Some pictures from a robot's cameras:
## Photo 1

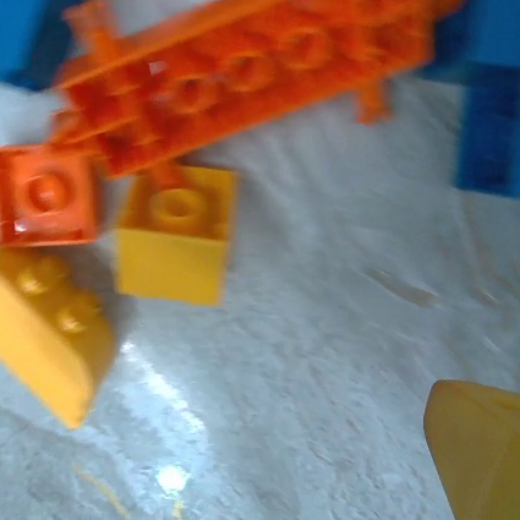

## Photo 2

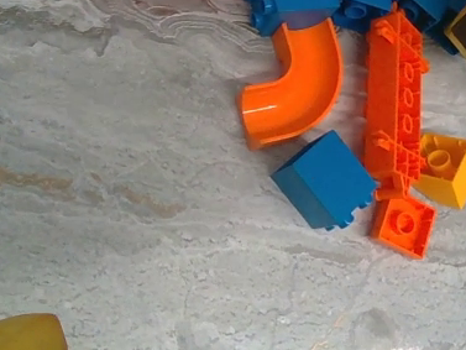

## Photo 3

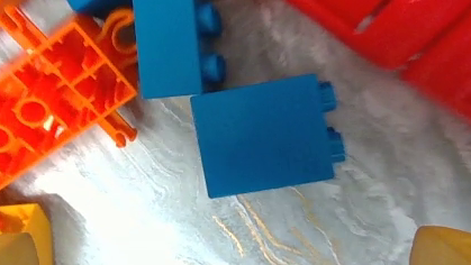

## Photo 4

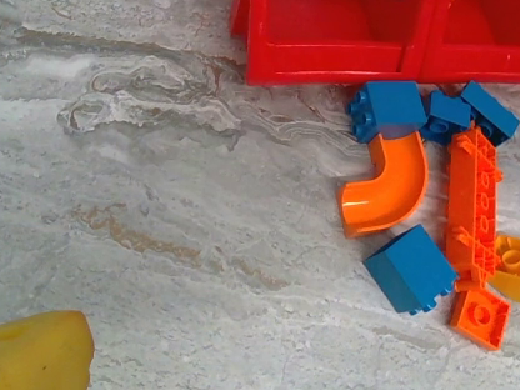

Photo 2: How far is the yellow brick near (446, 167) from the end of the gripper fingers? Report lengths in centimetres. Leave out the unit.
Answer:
21.0
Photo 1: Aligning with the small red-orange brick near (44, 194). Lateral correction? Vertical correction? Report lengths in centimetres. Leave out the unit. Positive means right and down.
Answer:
[-4.7, -1.7]
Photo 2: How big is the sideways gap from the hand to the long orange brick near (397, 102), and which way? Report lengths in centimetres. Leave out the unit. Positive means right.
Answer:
5.2
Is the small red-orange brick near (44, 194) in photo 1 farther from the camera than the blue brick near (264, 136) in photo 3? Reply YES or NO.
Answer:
YES
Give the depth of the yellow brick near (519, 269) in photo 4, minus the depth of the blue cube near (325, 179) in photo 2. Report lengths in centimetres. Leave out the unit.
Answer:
7.1
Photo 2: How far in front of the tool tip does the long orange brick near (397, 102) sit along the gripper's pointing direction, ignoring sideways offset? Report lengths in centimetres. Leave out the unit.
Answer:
18.6
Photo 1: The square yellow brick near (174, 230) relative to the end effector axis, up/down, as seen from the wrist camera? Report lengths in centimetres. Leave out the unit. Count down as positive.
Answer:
-1.4
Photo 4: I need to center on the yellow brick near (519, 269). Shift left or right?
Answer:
right
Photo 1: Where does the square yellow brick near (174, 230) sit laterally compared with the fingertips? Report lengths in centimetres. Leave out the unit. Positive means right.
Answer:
-0.5
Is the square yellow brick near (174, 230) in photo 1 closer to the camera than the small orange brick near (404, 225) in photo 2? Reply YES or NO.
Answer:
YES
